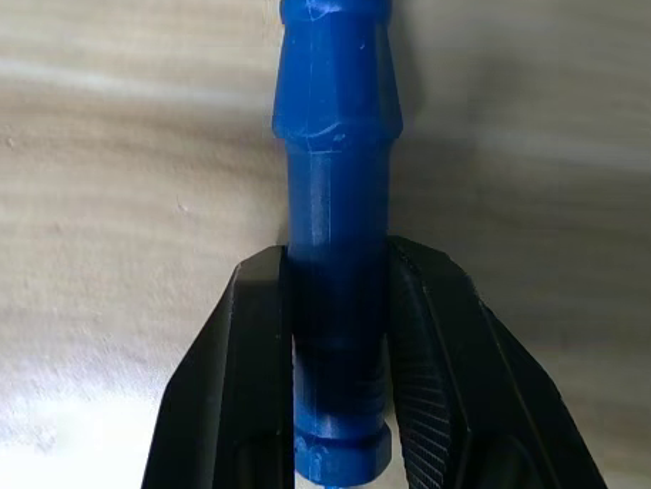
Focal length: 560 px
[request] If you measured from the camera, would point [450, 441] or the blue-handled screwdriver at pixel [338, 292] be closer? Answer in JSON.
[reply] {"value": "point [450, 441]"}
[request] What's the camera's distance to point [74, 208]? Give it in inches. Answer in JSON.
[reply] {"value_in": 4.1}
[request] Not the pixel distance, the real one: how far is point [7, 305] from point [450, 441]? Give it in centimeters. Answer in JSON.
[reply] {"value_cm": 8.7}
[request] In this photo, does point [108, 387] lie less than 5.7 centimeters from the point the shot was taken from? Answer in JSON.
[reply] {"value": false}
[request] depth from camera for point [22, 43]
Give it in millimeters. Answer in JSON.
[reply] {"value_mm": 104}
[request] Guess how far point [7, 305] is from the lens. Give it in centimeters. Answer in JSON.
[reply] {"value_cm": 10.5}
